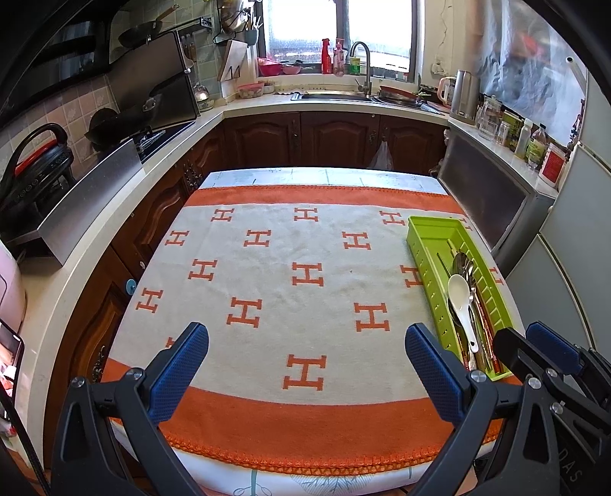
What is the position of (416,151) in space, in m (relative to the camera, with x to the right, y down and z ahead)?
(0.569, -0.540, 1.003)

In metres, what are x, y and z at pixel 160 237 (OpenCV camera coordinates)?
(-0.392, -0.058, 0.559)

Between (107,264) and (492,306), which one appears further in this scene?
(107,264)

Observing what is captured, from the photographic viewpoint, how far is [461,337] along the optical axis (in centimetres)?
26.2

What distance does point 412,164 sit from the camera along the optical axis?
105.5cm

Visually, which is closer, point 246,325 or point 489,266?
point 246,325

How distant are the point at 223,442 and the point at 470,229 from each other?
1.936 feet

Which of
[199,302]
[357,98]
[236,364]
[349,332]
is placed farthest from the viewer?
[357,98]

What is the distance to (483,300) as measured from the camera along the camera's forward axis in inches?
11.60

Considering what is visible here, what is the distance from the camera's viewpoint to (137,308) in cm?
31.6

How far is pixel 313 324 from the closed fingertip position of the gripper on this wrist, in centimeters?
17.9

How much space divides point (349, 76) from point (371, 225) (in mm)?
1322

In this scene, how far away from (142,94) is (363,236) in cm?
106.0

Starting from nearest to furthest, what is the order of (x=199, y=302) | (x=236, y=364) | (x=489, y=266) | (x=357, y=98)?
(x=236, y=364) < (x=199, y=302) < (x=489, y=266) < (x=357, y=98)

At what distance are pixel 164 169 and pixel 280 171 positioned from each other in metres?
0.322

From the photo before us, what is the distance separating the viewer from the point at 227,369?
0.259 metres

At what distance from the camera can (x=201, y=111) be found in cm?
92.8

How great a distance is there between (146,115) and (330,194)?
2.257 ft

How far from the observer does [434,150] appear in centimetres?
98.4

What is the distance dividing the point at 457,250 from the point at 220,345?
17.15 inches

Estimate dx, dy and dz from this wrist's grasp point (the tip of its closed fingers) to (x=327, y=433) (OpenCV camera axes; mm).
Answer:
(26, 158, 74)

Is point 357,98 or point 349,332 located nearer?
point 349,332

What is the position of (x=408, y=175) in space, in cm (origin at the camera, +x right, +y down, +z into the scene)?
(29.8, -23.6, 59.5)

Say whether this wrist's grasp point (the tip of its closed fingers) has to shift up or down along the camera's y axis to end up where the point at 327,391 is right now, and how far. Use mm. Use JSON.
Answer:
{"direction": "down", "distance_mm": 119}

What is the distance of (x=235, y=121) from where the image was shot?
3.031 ft

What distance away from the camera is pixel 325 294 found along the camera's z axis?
334 millimetres

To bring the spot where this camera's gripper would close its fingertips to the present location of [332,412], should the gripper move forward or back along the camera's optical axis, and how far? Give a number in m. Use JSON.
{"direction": "forward", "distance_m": 0.091}
